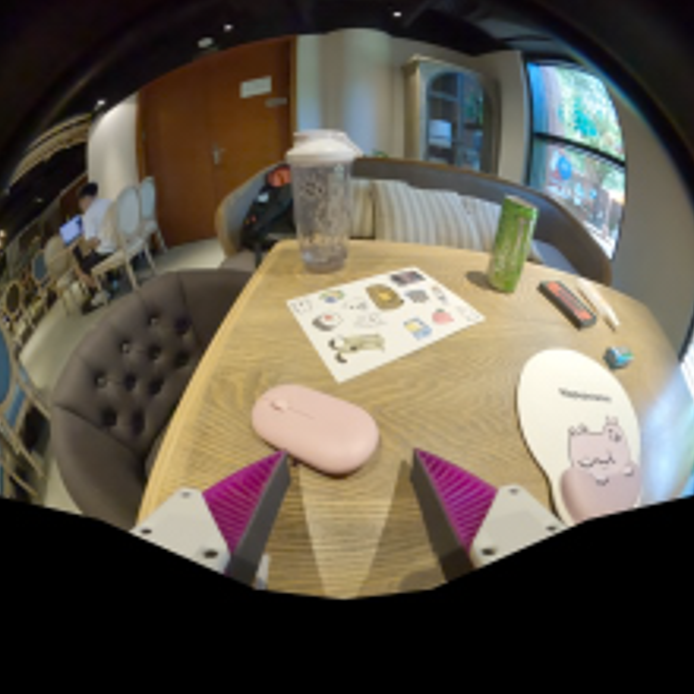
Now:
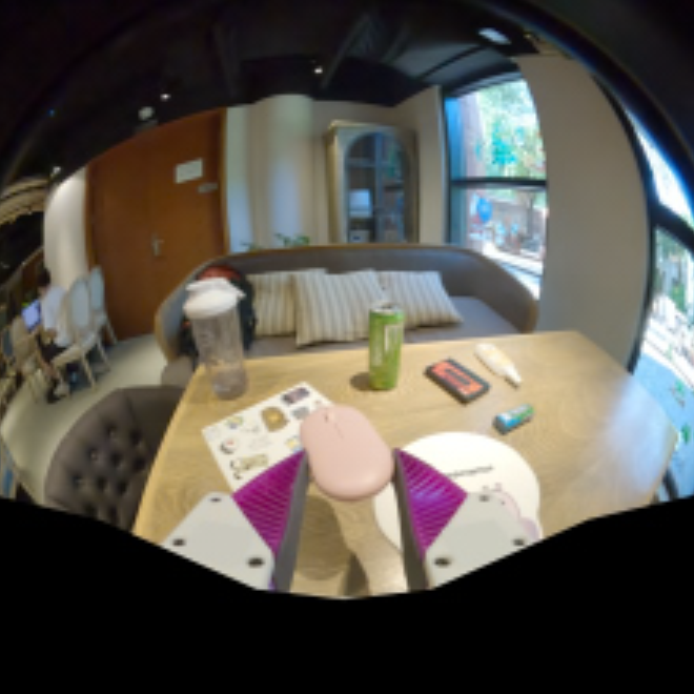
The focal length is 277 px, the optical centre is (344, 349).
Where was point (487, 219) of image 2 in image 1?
[566, 177]
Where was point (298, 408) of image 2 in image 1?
[412, 290]
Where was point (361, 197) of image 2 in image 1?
[441, 127]
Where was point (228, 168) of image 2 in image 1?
[300, 86]
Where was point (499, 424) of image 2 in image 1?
[611, 357]
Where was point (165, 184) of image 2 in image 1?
[229, 99]
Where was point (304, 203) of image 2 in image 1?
[380, 124]
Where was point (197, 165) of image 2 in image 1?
[265, 82]
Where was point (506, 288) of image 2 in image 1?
[584, 245]
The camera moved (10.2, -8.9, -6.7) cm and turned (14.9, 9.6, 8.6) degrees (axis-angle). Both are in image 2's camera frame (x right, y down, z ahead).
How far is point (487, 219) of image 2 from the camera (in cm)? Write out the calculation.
Same point in image 1: (566, 177)
Lens distortion: too large to triangulate
Depth by eye ≈ 179.9 cm
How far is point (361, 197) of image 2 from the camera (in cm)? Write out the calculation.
Same point in image 1: (441, 127)
Lens distortion: too large to triangulate
Depth by eye ≈ 230.8 cm
